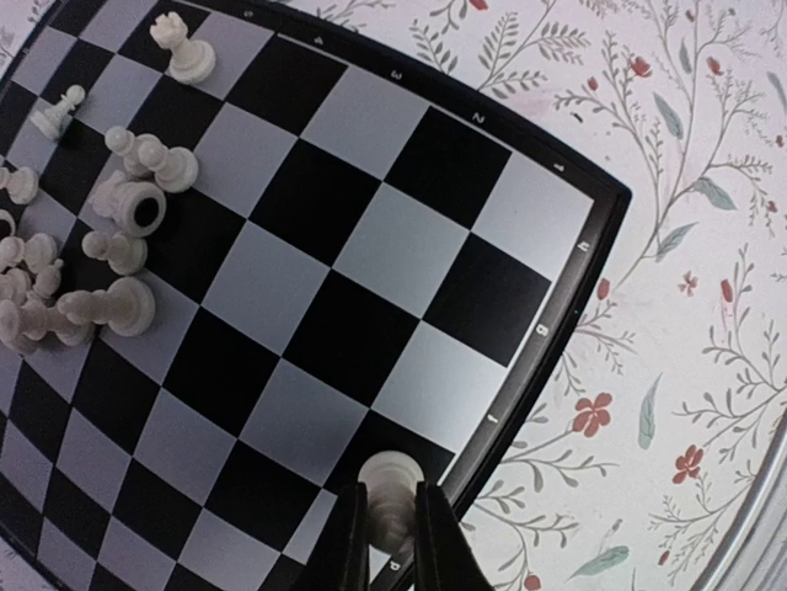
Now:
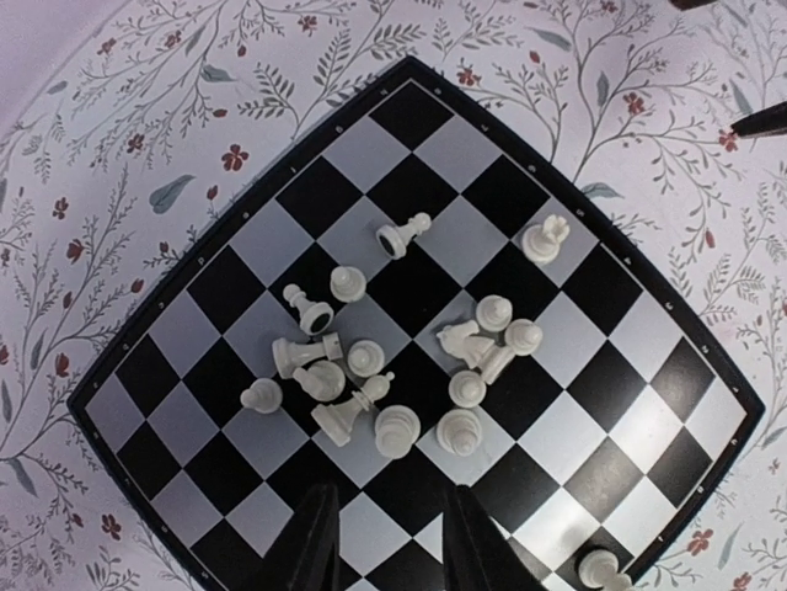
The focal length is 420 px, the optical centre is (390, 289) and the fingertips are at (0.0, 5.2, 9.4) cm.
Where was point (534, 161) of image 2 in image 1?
out of view
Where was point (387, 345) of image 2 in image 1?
[58, 232]
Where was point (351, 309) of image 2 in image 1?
[30, 209]
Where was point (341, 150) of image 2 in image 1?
[26, 68]
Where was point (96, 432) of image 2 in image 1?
out of view
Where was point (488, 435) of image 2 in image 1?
[166, 303]
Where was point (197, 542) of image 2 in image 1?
out of view
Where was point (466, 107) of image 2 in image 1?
out of view
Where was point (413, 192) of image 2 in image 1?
[77, 73]
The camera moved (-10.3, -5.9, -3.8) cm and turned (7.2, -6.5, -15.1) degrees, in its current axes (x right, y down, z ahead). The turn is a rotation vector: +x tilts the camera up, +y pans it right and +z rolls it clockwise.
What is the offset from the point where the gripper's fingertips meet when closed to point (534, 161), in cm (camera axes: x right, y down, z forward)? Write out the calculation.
In image 1: out of view, so can't triangulate
Depth by eye ≈ 19.2 cm
Right of the camera ≈ 7.1 cm
Down from the camera ≈ -6.3 cm
From the fingertips = (right, down, depth) - fingertips = (7.1, -6.3, 19.2) - (0.0, 5.2, 9.4) = (7.1, -11.5, 9.8) cm
Is that point where the fingertips would close? no
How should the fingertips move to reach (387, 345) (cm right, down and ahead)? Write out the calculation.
In image 1: (58, 232)
Lens distortion: too large to triangulate
Depth by eye ≈ 18.1 cm
Right of the camera = (x - centre x) * depth / focal length = (387 - 390) * 18.1 / 420 = -0.1 cm
Down from the camera = (y - centre y) * depth / focal length = (345 - 289) * 18.1 / 420 = 2.4 cm
From the fingertips = (right, down, depth) - fingertips = (-0.1, 2.4, 18.1) - (0.0, 5.2, 9.4) = (-0.1, -2.8, 8.7) cm
Is that point where the fingertips would close? no
